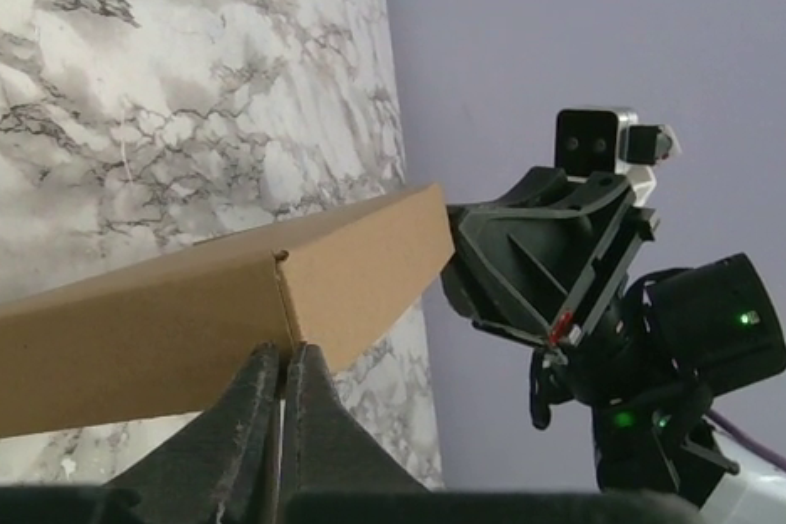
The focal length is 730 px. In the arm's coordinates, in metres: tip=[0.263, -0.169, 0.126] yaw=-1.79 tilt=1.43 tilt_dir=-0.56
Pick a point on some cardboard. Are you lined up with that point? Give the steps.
Cardboard: pixel (125, 346)
Where the gripper would land if lowered vertically: (111, 374)
Offset right in the image: about -0.004 m
Offset up in the image: about 0.004 m
Image right, in the arm's axes = (cos(yaw), sin(yaw)) = (cos(-1.79), sin(-1.79)) = (-0.217, -0.976)
Image up, in the arm's axes = (-sin(yaw), cos(yaw)) = (0.976, -0.217)
Move = offset right * image right + offset up * image up = -0.004 * (-0.217, -0.976) + 0.004 * (0.976, -0.217) = (0.005, 0.003) m
Target = tip + move = (0.263, -0.169) + (0.005, 0.003) = (0.268, -0.166) m
Distance to move = sqrt(0.005^2 + 0.003^2) = 0.006 m
Lined up (within 0.02 m)? 0.006 < 0.02, so yes
